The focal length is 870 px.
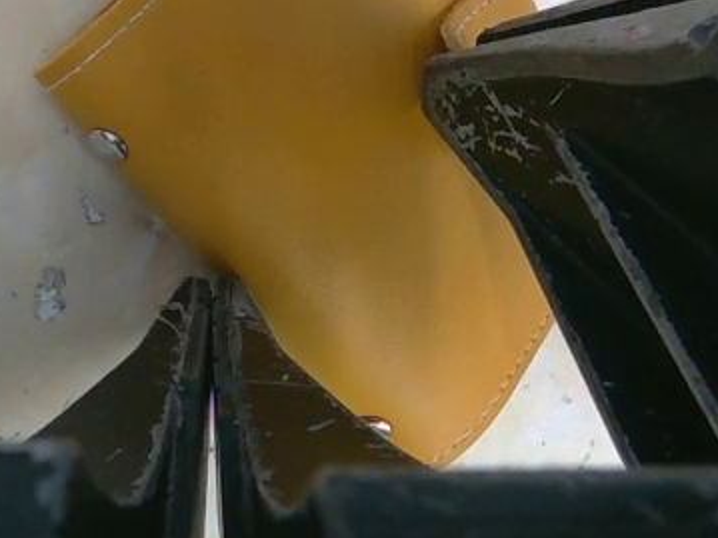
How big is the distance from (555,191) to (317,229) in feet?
0.14

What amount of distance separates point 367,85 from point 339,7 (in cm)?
1.5

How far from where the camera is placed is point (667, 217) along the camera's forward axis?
0.11 metres

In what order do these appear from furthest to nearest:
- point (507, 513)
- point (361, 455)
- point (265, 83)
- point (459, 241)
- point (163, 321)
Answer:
point (459, 241)
point (265, 83)
point (163, 321)
point (361, 455)
point (507, 513)

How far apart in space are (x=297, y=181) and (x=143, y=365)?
56 millimetres

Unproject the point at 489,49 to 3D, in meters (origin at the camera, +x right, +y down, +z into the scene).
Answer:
(0.018, -0.032, 0.127)

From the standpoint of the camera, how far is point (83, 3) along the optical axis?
0.439 feet

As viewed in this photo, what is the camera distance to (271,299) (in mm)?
152

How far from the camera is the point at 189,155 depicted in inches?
5.49

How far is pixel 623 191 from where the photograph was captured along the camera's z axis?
112 millimetres

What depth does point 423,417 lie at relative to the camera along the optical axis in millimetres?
172

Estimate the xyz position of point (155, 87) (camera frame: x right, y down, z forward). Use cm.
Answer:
(-3.3, -2.9, 13.4)

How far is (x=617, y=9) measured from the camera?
122 millimetres

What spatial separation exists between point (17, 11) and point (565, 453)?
15.4cm

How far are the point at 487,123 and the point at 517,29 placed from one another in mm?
19

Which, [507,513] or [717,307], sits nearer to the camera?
[507,513]

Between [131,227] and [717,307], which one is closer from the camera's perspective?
[717,307]

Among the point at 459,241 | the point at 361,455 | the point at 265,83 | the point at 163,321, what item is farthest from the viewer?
the point at 459,241

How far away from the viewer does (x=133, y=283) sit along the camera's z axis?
145 mm

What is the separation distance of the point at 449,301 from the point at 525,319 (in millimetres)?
19

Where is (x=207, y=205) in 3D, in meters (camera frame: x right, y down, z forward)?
(-0.026, -0.011, 0.143)

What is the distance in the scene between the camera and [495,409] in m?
0.18

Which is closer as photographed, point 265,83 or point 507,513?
point 507,513
